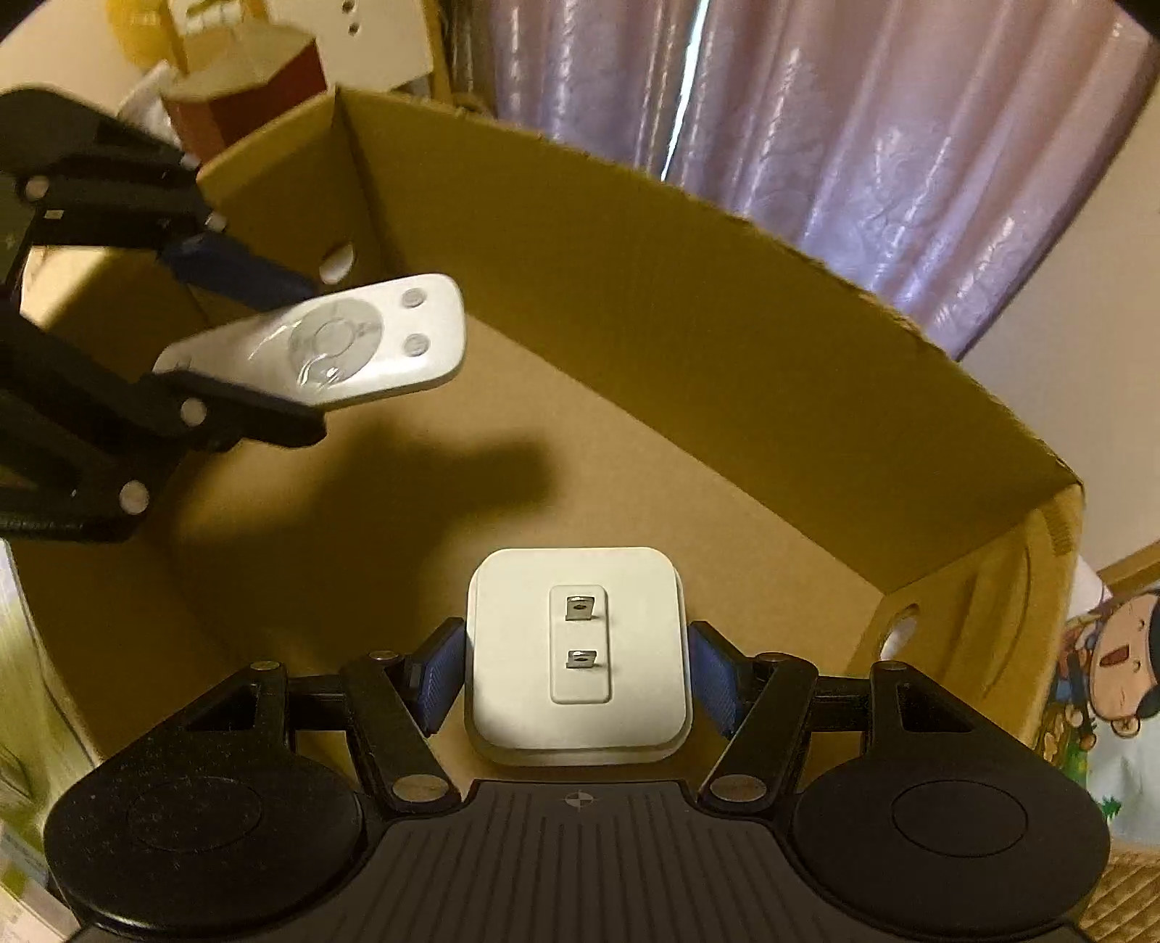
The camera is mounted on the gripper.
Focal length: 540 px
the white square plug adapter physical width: 5.3 cm.
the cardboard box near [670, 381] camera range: 20.8 cm.
